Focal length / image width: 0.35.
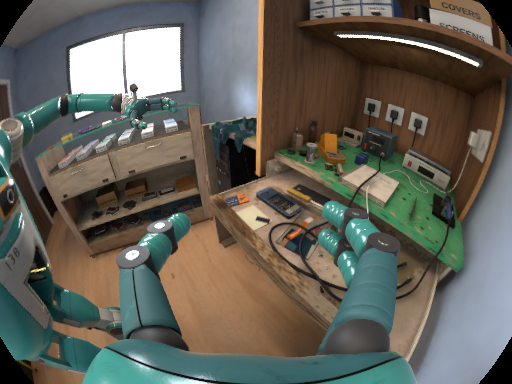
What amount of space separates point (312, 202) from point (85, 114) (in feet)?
9.252

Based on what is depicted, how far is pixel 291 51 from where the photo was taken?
0.377m

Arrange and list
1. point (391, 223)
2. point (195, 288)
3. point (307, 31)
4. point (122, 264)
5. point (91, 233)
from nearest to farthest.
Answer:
point (122, 264)
point (391, 223)
point (307, 31)
point (195, 288)
point (91, 233)

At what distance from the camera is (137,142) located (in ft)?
3.091

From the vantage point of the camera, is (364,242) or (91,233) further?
(91,233)

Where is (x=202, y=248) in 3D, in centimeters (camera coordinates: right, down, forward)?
(-42.4, 44.8, 131.3)

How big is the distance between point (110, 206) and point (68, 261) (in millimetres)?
833

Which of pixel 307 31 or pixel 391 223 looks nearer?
pixel 391 223

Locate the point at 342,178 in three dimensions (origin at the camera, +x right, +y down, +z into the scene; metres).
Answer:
(0.199, -0.031, 0.374)

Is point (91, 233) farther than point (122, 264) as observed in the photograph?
Yes

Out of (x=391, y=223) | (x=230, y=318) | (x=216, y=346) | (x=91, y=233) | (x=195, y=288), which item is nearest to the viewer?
(x=391, y=223)

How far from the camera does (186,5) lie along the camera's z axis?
1.350 metres

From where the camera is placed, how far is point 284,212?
38.1 cm

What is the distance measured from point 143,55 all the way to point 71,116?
4.148 feet

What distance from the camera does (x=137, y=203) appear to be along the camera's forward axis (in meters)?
1.232

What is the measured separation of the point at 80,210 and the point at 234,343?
1699 millimetres

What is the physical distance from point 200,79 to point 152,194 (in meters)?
1.829

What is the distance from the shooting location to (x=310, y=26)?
0.314 meters

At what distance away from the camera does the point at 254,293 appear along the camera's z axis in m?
1.016

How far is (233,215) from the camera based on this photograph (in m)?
0.377

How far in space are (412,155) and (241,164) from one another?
782 mm

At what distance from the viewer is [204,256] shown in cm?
124.9

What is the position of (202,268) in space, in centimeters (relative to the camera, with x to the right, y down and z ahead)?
(-38.6, 55.2, 115.8)
